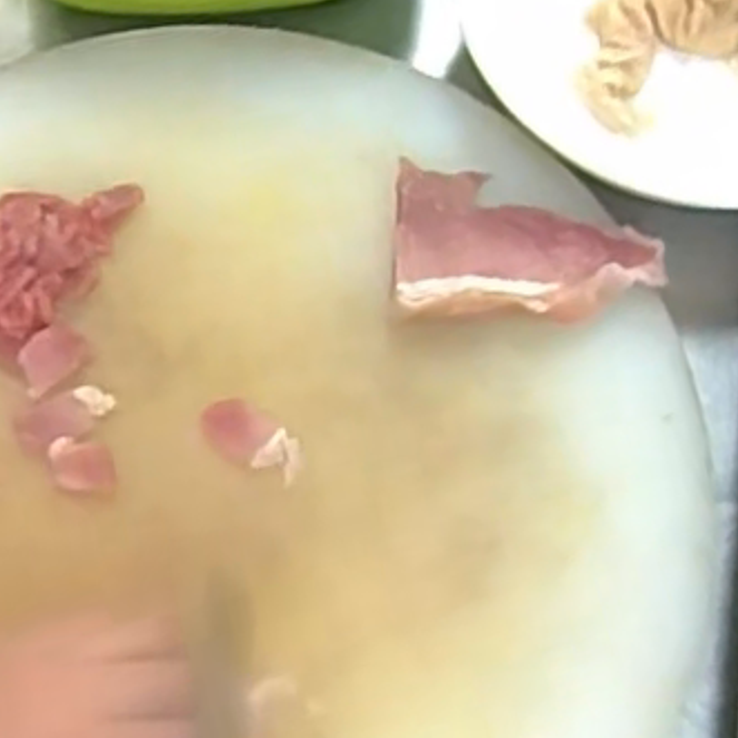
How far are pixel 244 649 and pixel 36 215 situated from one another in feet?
0.74

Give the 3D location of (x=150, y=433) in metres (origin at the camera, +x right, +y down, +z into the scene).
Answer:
(-0.099, 0.029, 0.579)

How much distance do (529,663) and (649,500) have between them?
9.0 centimetres

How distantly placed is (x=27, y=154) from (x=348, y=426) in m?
0.21

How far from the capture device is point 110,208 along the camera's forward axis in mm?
612

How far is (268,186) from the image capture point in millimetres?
622

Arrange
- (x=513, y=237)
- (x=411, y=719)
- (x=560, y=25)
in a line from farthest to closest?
1. (x=560, y=25)
2. (x=513, y=237)
3. (x=411, y=719)

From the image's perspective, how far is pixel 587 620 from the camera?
21.68 inches

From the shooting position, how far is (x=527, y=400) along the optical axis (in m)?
0.58

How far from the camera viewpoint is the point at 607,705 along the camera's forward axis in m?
0.54

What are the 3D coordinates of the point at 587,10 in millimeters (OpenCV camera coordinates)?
(115, -189, 674)

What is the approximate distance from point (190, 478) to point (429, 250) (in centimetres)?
14.9

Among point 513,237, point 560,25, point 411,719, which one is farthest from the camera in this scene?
point 560,25

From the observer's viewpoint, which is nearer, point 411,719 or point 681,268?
point 411,719

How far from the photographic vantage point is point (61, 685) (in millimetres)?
475

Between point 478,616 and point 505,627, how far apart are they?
0.040 feet

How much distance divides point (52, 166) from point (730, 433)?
359 millimetres

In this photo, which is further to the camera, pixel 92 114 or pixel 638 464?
pixel 92 114

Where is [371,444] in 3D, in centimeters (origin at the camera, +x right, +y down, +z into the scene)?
(0.1, 3.4, 57.5)

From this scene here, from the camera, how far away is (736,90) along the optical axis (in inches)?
26.39

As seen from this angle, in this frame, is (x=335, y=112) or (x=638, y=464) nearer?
(x=638, y=464)

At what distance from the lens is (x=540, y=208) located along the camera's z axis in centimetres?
60.8

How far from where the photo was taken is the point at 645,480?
569 millimetres
